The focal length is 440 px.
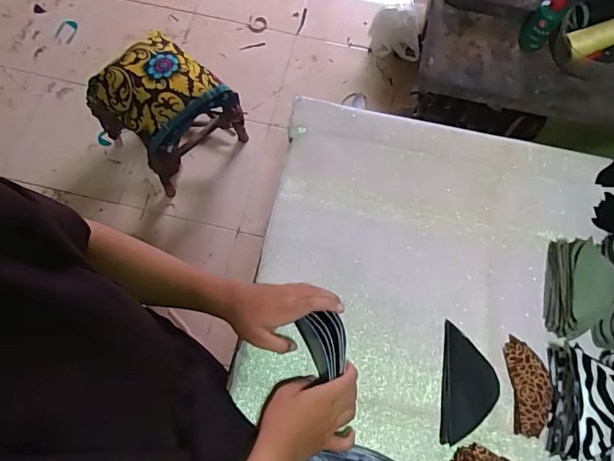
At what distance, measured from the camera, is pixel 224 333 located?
1.15 metres

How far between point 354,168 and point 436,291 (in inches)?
8.58

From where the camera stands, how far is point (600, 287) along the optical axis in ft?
1.82

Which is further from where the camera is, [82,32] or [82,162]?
[82,32]

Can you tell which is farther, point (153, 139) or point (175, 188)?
point (175, 188)

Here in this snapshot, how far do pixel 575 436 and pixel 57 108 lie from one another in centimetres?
177.8

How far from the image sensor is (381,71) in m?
1.69

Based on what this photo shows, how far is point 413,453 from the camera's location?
0.54m

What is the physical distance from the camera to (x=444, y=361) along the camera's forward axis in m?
0.58

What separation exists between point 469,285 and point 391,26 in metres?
1.24

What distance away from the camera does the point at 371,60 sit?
1680mm

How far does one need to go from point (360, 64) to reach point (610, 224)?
1.23 m

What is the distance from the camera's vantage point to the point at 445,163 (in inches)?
26.71

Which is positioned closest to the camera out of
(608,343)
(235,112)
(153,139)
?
(608,343)

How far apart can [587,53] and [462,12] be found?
0.21m

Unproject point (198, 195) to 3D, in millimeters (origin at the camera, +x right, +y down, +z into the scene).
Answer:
(-362, -117, 1470)

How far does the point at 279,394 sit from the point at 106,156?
128.7 cm

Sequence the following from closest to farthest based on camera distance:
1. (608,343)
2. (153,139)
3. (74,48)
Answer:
(608,343)
(153,139)
(74,48)

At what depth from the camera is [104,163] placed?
1528 millimetres

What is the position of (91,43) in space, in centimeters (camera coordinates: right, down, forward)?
(-82.4, -71.5, 169.3)

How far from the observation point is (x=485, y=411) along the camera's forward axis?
55.2cm

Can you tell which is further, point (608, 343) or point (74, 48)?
point (74, 48)

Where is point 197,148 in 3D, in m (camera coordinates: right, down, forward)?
(-0.384, -0.286, 1.550)
